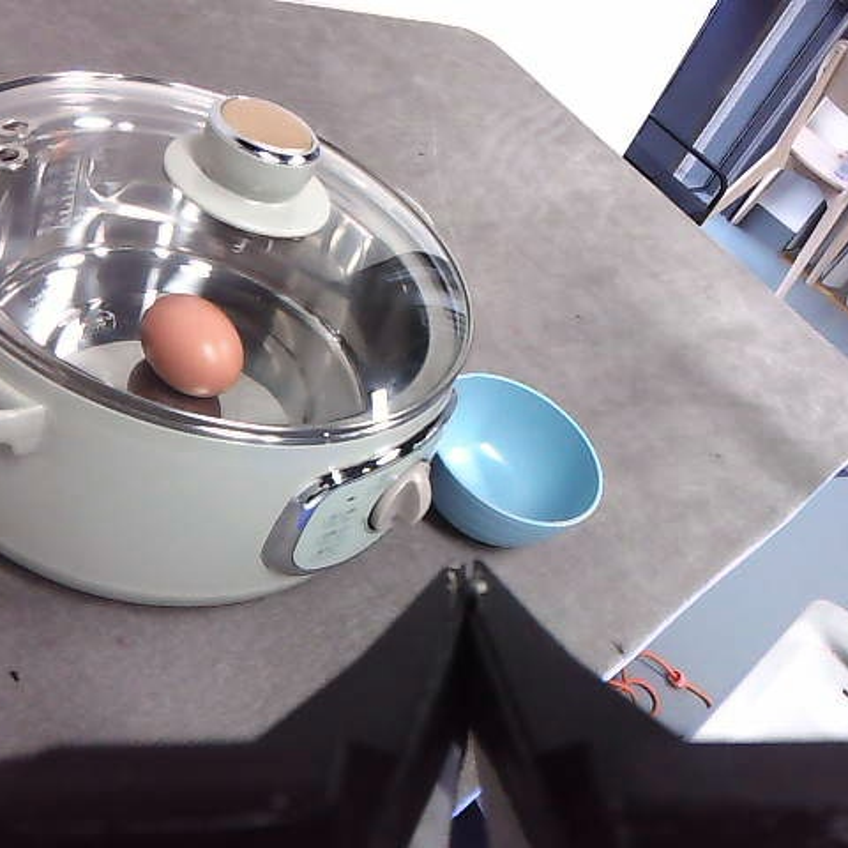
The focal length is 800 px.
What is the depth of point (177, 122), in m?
0.41
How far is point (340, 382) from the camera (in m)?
0.43
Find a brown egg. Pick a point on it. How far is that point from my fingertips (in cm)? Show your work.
Where the fingertips would meet: pixel (465, 587), depth ≈ 13.3 cm
Brown egg: pixel (191, 345), depth ≈ 38.2 cm
Ahead = object depth - fingertip depth = 38.2 - 13.3 = 24.9 cm
Right of the fingertips ≈ -13.0 cm
Down from the fingertips ≈ -6.5 cm
Straight-line distance = sqrt(ahead^2 + right^2 + down^2) = sqrt(24.9^2 + (-13.0)^2 + (-6.5)^2) = 28.8 cm
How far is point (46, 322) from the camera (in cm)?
39.0
